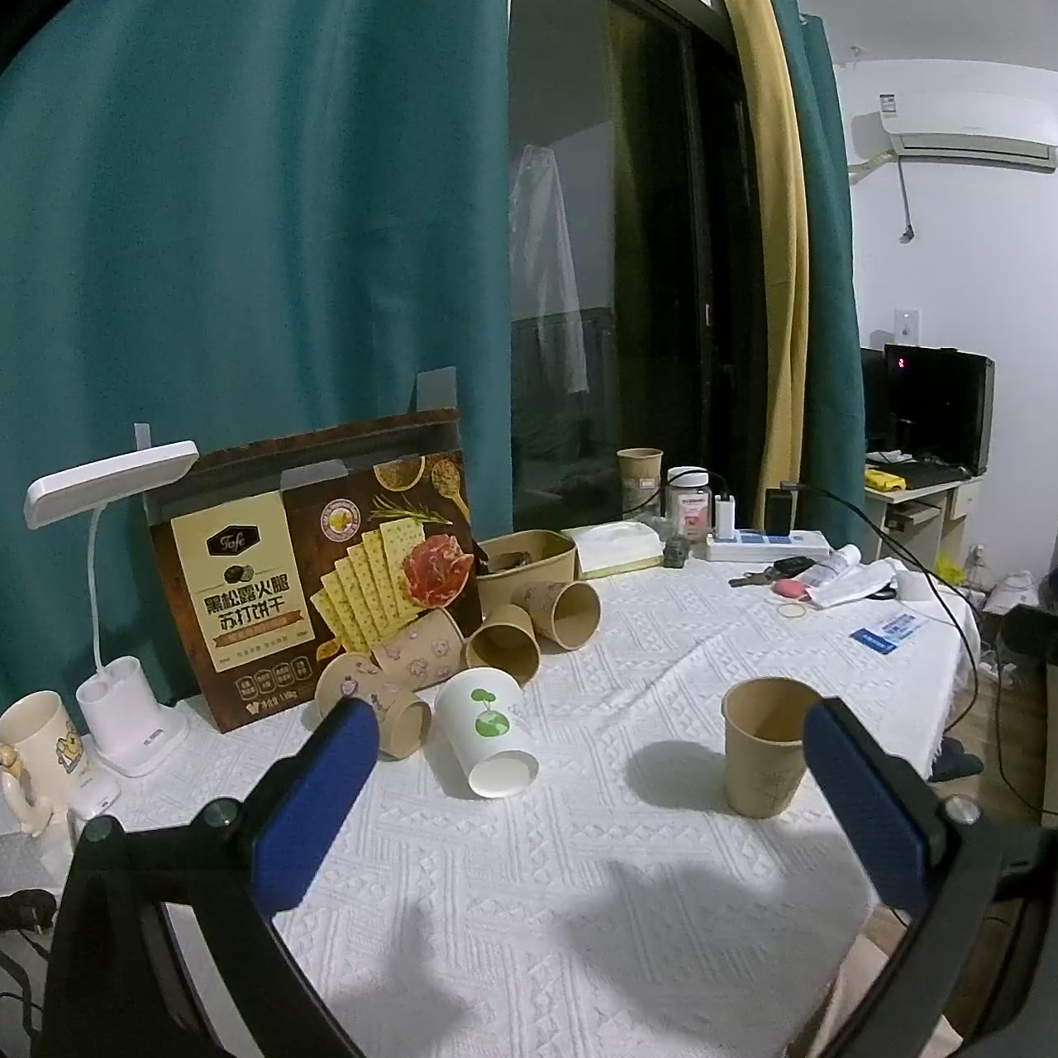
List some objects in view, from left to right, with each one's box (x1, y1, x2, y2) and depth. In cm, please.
- brown cracker box: [147, 410, 480, 731]; 40.5 cm
- brown paper cup: [315, 654, 431, 760]; 37.6 cm
- brown paper cup: [373, 609, 465, 690]; 46.2 cm
- white paper cup: [433, 667, 539, 798]; 35.9 cm
- brown paper cup: [465, 604, 541, 685]; 49.1 cm
- brown paper cup: [517, 581, 601, 650]; 57.9 cm
- brown paper cup: [617, 447, 663, 517]; 80.7 cm
- brown paper cup: [722, 677, 822, 818]; 28.8 cm
- white plastic bottle: [795, 544, 861, 588]; 66.2 cm
- black computer monitor: [860, 348, 896, 452]; 159.4 cm
- black computer monitor: [884, 344, 994, 475]; 150.9 cm

